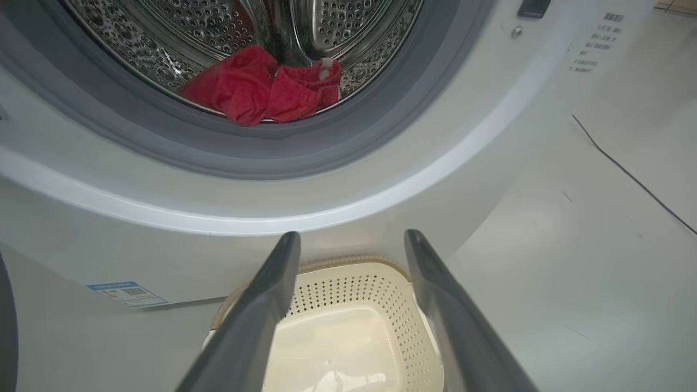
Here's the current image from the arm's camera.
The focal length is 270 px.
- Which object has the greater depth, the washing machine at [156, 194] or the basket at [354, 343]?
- The basket
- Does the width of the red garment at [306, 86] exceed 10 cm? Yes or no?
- No
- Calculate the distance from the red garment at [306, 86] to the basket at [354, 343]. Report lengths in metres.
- 0.389 m
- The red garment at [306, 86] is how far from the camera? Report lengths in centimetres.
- 28.9 cm
